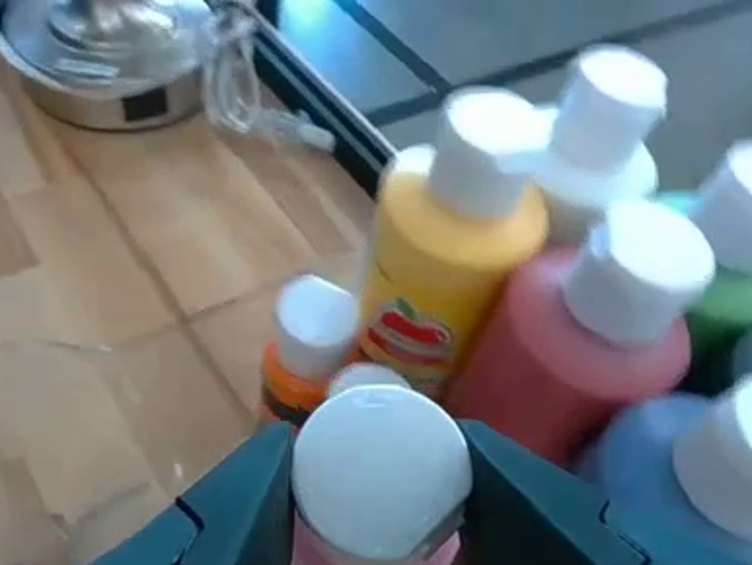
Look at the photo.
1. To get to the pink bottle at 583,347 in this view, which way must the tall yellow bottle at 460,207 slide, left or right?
Right
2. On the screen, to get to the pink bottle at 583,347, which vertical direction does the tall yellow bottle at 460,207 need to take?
Down
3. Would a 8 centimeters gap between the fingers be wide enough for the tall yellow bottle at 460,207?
Yes
